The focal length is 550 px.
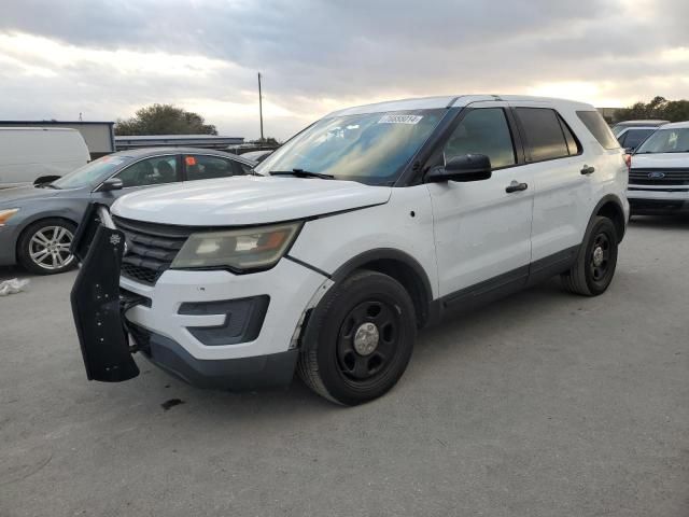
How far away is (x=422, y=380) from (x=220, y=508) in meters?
1.59

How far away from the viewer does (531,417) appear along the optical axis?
3.03 m

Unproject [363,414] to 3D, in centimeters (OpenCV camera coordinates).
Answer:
(11, 88, 310)

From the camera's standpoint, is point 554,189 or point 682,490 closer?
point 682,490

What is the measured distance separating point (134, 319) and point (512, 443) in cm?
207

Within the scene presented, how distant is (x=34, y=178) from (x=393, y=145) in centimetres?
962

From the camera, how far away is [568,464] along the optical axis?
8.46 ft

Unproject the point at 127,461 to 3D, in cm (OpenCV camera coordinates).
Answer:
(-108, 101, 272)

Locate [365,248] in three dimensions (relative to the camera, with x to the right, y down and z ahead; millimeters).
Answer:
(114, -56, 2979)

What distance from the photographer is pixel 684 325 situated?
14.4 feet

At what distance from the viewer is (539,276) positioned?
439cm

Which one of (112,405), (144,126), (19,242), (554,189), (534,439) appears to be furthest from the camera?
(144,126)

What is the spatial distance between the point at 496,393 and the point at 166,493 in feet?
6.38

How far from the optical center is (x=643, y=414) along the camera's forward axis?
9.94 feet

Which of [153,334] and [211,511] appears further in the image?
[153,334]

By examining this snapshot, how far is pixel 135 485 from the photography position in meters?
2.53

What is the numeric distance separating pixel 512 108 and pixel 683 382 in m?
2.24

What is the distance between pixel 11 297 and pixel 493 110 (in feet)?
17.0

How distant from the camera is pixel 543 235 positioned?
4289 millimetres

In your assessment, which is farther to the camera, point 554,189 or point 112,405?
point 554,189

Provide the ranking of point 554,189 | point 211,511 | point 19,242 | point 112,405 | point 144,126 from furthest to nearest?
point 144,126
point 19,242
point 554,189
point 112,405
point 211,511

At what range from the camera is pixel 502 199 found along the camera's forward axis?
12.6 ft

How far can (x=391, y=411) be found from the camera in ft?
10.3
